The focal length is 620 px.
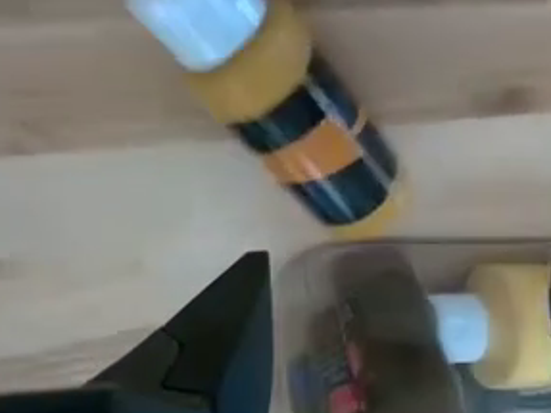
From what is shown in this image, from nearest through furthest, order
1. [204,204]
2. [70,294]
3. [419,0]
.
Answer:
[419,0] < [204,204] < [70,294]

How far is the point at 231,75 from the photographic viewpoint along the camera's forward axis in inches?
6.55

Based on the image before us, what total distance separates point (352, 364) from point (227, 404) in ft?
0.503

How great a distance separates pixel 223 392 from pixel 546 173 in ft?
0.655

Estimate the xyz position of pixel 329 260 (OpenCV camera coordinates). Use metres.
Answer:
(0.023, 0.022, 0.256)

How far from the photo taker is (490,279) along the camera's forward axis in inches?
9.75

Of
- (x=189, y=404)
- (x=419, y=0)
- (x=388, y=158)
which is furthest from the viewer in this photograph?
(x=388, y=158)

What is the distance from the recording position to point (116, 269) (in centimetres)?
24.3

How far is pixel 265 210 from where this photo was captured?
23.2 centimetres

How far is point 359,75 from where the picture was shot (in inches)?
7.72

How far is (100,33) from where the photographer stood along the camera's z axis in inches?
6.97

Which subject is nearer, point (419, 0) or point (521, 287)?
point (419, 0)

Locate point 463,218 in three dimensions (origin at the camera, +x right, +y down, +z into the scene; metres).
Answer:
(0.077, 0.005, 0.249)

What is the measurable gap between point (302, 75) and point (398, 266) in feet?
0.363

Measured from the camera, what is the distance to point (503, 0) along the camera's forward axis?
0.599 ft

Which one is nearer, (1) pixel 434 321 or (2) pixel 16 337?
(1) pixel 434 321

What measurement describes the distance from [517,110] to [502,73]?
18 mm

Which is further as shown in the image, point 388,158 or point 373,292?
point 373,292

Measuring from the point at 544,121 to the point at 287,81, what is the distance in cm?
10.8

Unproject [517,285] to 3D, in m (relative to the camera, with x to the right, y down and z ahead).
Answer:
(0.097, 0.032, 0.241)

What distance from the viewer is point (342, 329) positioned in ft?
0.774

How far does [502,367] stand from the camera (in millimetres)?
236

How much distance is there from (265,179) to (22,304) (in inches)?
4.20
